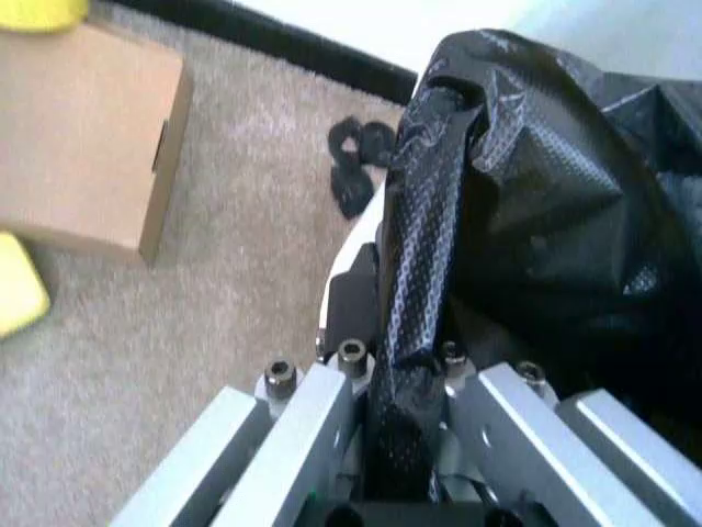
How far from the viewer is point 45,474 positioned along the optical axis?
328mm

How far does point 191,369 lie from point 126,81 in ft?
0.81

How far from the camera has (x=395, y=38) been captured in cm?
48.2

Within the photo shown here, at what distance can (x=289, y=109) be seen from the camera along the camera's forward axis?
0.51 meters

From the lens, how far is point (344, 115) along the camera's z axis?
0.53 metres

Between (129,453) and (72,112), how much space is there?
266 mm

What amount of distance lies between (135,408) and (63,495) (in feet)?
0.26

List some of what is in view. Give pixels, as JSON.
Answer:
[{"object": "bag", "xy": [411, 329]}]

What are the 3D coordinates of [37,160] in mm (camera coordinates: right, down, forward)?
(-301, -75, 337)

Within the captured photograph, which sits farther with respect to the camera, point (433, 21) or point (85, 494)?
point (433, 21)

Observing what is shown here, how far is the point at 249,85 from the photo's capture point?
49.5 cm

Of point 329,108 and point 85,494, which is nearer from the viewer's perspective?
point 85,494

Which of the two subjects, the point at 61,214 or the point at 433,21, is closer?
the point at 61,214

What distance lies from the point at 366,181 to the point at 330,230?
82mm

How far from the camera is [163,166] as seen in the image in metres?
0.39

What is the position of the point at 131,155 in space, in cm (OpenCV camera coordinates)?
(-22.9, -8.6, 36.7)

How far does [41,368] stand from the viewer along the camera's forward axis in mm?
345

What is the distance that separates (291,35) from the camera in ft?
1.59
